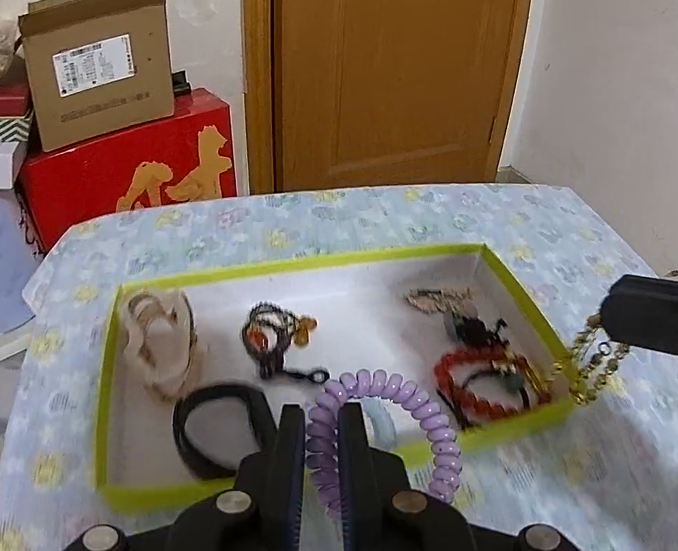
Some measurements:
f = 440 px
range to the point at (405, 121): 1130 millimeters
measured distance the point at (401, 536) to the point at (353, 297): 250 millimeters
more distant of the point at (353, 297) / the point at (528, 425): The point at (353, 297)
closest between the point at (401, 536) and the point at (309, 334): The point at (401, 536)
